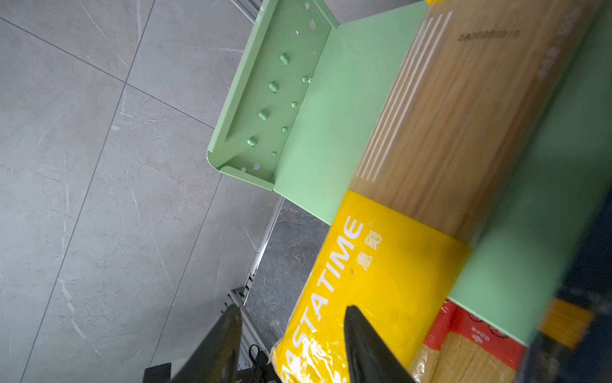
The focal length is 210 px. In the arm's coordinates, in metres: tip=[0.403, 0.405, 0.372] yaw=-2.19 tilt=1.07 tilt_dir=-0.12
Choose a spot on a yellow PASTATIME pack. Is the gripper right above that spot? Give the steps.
Yellow PASTATIME pack: at (381, 258)
Going straight down, the gripper lands at: (337, 310)
Gap right in the image ≈ 0.028 m
Gap up in the image ≈ 0.023 m
Image right, in the arm's axes = (cos(yaw), sin(yaw)) = (cos(-2.19), sin(-2.19)) = (-0.580, -0.814)
Image up, in the arm's axes = (-sin(yaw), cos(yaw)) = (0.814, -0.580)
Move = gap right × image right + gap up × image up = 0.028 × (-0.580, -0.814) + 0.023 × (0.814, -0.580) = (0.002, -0.036) m
Target = tip + move = (0.403, 0.405) + (0.002, -0.036) = (0.405, 0.369) m
Distance to move = √(0.002² + (-0.036)²) = 0.036 m
Lined up (within 0.02 m)? 0.036 ≥ 0.02, so no
